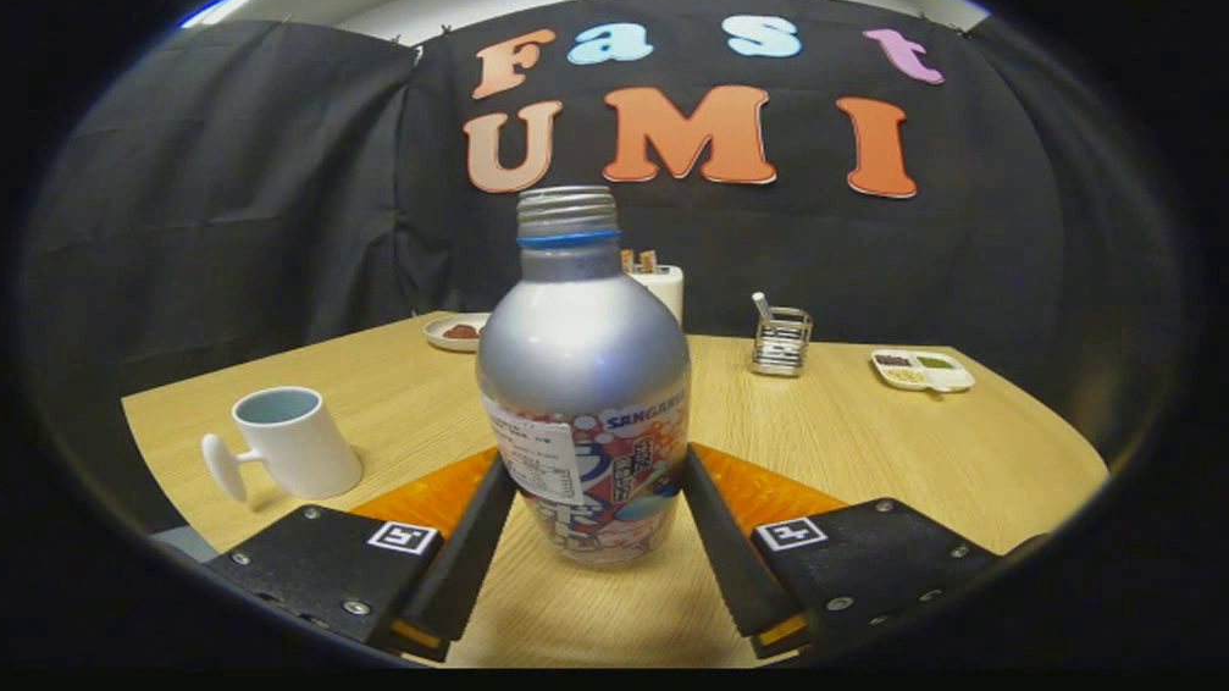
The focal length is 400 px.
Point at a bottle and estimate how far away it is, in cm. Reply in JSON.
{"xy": [582, 348], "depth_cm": 10.1}
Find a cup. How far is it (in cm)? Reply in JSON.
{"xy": [664, 281], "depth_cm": 53.6}
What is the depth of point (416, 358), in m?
0.598
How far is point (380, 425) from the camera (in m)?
0.361
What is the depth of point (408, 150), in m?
0.963
